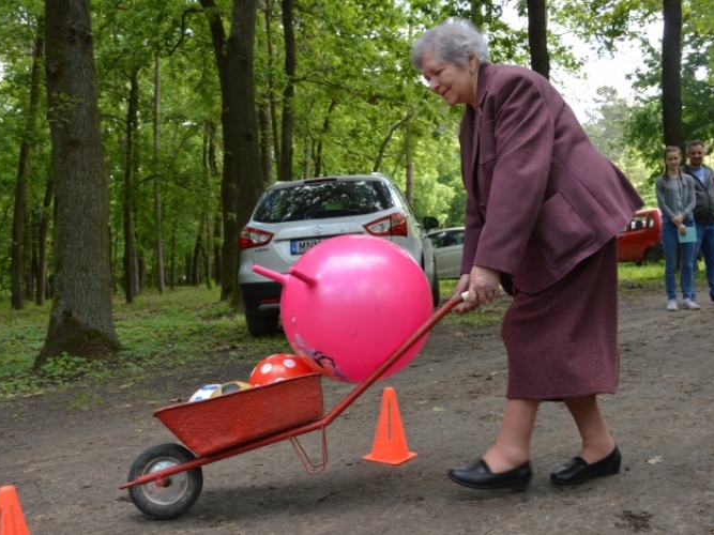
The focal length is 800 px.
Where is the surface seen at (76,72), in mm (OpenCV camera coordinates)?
(-3073, -2142, 8878)

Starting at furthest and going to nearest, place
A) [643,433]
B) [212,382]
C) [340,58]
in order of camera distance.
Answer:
[340,58], [212,382], [643,433]

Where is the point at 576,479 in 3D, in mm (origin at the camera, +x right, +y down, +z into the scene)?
(951, 920, 3463)

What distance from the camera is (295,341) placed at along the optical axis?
3.74 m

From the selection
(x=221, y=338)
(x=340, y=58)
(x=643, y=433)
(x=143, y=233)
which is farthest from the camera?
(x=143, y=233)

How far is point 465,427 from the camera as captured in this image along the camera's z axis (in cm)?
480

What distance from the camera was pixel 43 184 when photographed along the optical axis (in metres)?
25.4

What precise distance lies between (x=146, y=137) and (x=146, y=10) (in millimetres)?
10825

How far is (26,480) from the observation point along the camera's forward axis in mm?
4516

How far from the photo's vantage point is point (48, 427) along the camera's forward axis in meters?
6.15

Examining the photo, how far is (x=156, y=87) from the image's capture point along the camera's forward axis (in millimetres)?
25763

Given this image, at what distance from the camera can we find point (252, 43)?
12967 millimetres

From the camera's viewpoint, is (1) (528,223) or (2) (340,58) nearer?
(1) (528,223)

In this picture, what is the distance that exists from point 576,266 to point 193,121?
25.7 metres

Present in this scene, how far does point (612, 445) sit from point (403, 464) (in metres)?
1.09

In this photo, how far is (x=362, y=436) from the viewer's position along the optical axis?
4.89 metres

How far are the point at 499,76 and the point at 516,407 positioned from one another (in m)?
1.42

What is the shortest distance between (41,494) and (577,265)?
2.92 metres

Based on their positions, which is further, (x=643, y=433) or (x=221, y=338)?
(x=221, y=338)

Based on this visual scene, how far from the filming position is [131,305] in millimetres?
22856

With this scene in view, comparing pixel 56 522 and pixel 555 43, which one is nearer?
pixel 56 522

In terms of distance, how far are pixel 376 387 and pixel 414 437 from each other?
1.94 m

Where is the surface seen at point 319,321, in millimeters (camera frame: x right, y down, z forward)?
(-167, 241, 3586)
